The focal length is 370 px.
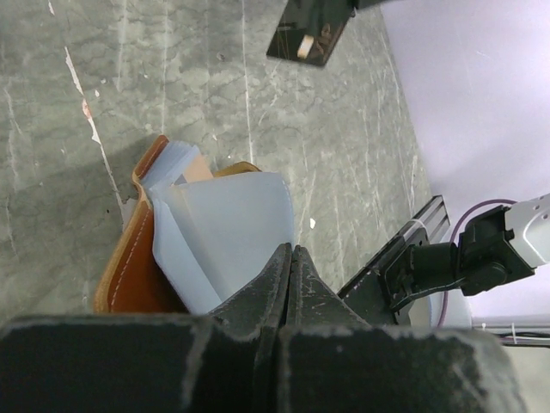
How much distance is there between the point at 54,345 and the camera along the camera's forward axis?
3.4 centimetres

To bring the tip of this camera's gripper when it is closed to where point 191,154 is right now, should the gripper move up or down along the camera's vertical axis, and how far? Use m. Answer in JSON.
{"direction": "up", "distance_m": 0.046}

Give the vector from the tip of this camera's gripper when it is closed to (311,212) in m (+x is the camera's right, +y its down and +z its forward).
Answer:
(0.027, -0.012, 0.199)

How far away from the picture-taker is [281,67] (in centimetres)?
35.6

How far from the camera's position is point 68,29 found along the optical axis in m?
0.203

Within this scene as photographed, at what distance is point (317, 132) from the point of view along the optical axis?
0.385m

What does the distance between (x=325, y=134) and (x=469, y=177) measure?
44.1cm

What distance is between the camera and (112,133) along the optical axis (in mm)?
210

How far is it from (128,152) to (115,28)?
0.244 feet

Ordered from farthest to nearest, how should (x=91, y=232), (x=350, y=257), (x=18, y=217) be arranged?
1. (x=350, y=257)
2. (x=91, y=232)
3. (x=18, y=217)

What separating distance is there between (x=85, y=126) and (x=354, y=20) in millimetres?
461

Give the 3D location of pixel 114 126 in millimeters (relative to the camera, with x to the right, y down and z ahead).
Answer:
(-87, -43, 212)

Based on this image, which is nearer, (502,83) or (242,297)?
(242,297)

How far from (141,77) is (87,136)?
2.17 inches

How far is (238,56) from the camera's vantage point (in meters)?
0.308

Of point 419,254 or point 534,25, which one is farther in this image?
point 534,25

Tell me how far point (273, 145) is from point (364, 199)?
0.171 meters

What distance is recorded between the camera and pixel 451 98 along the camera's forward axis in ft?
2.197

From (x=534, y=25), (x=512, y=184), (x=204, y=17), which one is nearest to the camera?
(x=204, y=17)

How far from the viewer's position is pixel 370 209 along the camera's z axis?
17.75 inches

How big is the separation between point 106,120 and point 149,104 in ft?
0.104

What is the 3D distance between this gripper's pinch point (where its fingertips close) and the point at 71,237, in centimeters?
10.9

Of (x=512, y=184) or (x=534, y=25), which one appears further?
(x=512, y=184)

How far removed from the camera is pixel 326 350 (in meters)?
0.032

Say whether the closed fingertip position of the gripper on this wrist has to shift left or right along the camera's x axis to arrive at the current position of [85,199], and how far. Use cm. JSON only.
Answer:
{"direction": "left", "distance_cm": 10.1}

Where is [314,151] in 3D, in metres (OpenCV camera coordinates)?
(0.040, -0.056, 0.374)

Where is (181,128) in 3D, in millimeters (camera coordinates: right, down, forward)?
(-60, -50, 248)
